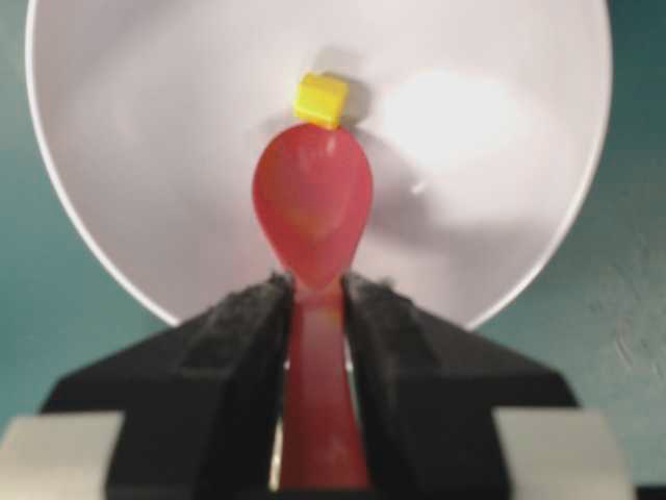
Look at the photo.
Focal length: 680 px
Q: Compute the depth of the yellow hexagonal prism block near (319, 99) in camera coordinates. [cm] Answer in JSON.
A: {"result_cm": 21.3}
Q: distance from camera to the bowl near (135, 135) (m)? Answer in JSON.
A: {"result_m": 0.214}
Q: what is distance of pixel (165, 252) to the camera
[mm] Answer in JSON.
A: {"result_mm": 214}
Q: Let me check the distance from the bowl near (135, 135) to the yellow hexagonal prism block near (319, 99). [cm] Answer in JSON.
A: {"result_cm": 5.9}
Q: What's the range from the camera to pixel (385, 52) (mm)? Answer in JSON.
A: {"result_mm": 216}
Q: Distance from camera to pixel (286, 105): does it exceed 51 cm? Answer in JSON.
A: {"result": false}
